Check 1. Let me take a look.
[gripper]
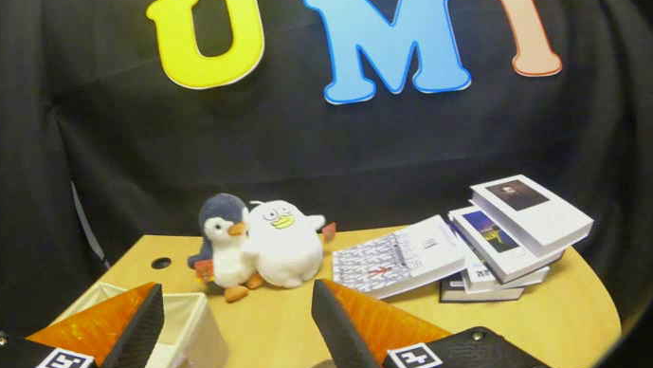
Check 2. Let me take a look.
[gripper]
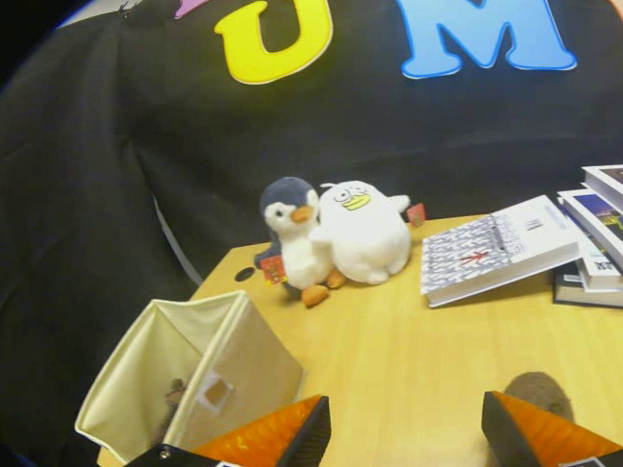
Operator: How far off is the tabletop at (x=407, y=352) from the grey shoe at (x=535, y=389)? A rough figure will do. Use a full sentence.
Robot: The grey shoe at (x=535, y=389) and the tabletop at (x=407, y=352) are 8 inches apart.
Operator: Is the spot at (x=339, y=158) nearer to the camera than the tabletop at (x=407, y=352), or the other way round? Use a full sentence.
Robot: In the depth comparison of the tabletop at (x=407, y=352) and the spot at (x=339, y=158), the closer one is the tabletop at (x=407, y=352).
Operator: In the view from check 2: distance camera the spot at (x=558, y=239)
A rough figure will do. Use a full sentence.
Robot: Measured from the camera, the spot at (x=558, y=239) is 13 inches away.
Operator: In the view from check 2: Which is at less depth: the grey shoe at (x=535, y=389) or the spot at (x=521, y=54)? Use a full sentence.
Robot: Between the grey shoe at (x=535, y=389) and the spot at (x=521, y=54), the one more in the foreground is the grey shoe at (x=535, y=389).
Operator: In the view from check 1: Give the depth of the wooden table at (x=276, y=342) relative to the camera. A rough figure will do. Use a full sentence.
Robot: From the lens, the wooden table at (x=276, y=342) is about 18 inches away.
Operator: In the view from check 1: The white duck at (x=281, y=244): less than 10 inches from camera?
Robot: nope
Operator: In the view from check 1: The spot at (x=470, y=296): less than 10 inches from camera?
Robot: nope
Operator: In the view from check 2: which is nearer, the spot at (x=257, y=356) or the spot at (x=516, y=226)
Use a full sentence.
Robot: The nearer to the camera, of the spot at (x=257, y=356) and the spot at (x=516, y=226), is the spot at (x=257, y=356).
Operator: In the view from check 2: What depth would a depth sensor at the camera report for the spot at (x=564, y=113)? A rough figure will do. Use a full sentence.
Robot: Looking through the camera, the spot at (x=564, y=113) is about 17 inches away.
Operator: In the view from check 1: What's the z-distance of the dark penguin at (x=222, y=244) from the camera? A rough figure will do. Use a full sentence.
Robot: The depth at the dark penguin at (x=222, y=244) is 22 inches.
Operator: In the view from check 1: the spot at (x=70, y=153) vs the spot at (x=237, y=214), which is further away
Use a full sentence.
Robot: Seen from the camera, of the spot at (x=70, y=153) and the spot at (x=237, y=214) the further one is the spot at (x=70, y=153).
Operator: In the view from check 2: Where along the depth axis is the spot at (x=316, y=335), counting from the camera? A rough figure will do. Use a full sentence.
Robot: In camera coordinates, the spot at (x=316, y=335) has a depth of 19 inches.
